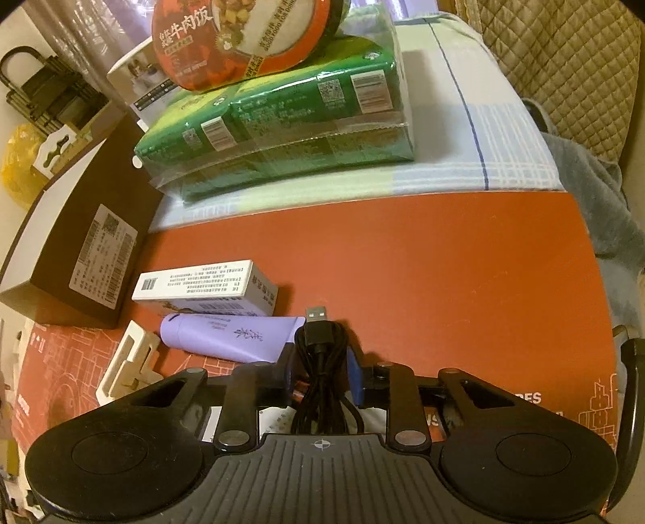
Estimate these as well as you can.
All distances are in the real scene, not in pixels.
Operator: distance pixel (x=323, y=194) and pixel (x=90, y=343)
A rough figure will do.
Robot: Approx. 0.32m.
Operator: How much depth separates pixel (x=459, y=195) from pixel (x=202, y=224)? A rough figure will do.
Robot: Approx. 0.09m.
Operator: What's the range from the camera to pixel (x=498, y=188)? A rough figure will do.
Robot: Approx. 0.20m.
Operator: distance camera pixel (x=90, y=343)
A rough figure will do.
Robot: Approx. 0.28m.
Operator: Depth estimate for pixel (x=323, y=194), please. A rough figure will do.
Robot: Approx. 0.25m.
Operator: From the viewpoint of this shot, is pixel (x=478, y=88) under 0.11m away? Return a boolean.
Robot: False
